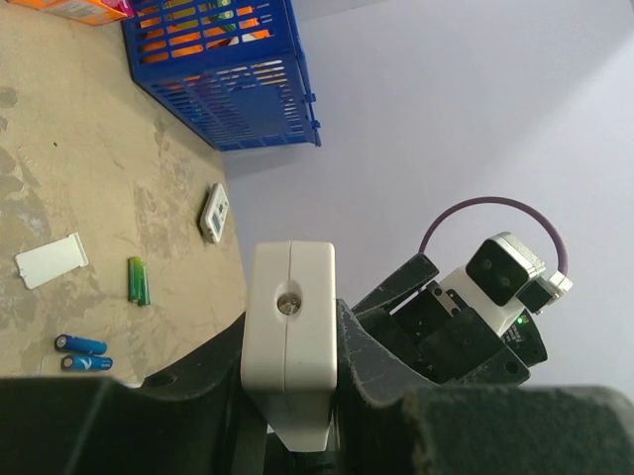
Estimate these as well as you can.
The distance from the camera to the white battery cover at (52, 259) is 27.2 cm.
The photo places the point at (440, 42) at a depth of 82.5 cm.
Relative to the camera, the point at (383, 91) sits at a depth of 82.8 cm.
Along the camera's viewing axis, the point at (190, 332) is 47.7 cm out.
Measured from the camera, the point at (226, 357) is 8.6 cm away.
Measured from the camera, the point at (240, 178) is 84.2 cm away.
